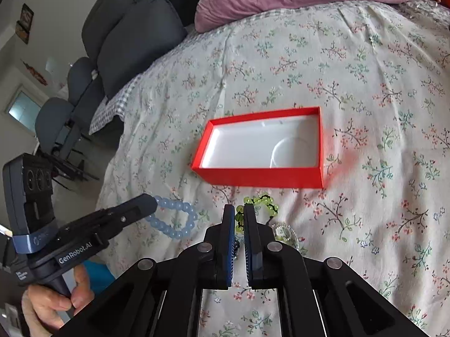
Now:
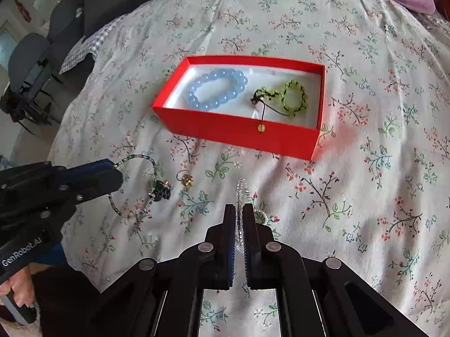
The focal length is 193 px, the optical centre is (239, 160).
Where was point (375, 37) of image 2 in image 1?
[364, 52]
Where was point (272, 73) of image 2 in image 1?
[280, 122]
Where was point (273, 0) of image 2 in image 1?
[268, 44]
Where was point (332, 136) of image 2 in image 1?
[338, 163]
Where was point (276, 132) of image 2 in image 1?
[292, 171]
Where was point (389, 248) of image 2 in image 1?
[400, 246]
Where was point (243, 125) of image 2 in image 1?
[266, 171]
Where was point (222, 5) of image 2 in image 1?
[227, 59]
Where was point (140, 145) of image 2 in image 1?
[186, 198]
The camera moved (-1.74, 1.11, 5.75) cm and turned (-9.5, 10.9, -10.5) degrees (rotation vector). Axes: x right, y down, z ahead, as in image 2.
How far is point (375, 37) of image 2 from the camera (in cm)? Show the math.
Same point in image 1: (364, 52)
Lens distortion: too large to triangulate
Depth by eye ≈ 22.8 cm
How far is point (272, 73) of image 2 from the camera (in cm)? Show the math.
Same point in image 1: (280, 122)
Lens distortion: too large to triangulate
Depth by eye ≈ 20.0 cm
